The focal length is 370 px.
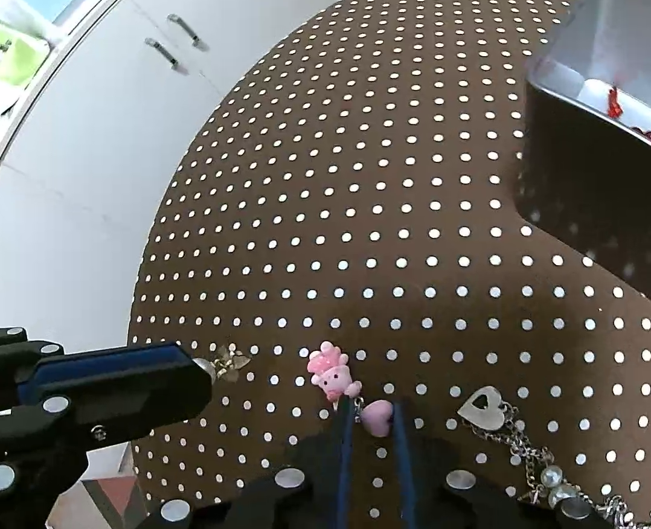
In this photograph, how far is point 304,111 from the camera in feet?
0.62

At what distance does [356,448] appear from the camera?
12.1 cm

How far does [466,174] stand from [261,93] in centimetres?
14.1

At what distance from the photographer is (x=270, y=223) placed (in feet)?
0.56

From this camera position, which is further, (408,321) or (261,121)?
(261,121)

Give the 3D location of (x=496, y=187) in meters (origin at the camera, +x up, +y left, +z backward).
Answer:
(0.032, -0.065, -0.133)

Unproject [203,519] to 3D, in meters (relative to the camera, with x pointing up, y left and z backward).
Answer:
(-0.052, 0.028, -0.063)

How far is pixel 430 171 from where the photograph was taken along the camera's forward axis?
5.79 inches

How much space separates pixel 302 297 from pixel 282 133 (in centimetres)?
9.4

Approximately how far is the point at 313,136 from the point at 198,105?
0.71 m

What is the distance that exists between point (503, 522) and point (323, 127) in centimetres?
17.7

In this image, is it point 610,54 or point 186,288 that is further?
point 186,288

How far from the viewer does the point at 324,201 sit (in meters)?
0.16

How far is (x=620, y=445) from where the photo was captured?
0.273 ft

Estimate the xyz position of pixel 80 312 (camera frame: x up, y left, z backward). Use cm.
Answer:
(-8.6, 56.5, -71.3)

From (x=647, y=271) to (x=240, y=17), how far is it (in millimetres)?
907

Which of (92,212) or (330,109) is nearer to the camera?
(330,109)

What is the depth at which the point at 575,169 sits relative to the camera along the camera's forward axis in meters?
0.09

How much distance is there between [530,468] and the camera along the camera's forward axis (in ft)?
0.31

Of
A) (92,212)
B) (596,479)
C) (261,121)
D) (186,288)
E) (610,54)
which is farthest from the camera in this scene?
(92,212)

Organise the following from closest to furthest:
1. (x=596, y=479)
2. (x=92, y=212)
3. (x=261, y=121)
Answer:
(x=596, y=479) < (x=261, y=121) < (x=92, y=212)

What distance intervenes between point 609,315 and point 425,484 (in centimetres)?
8.8

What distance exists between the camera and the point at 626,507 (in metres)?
0.07
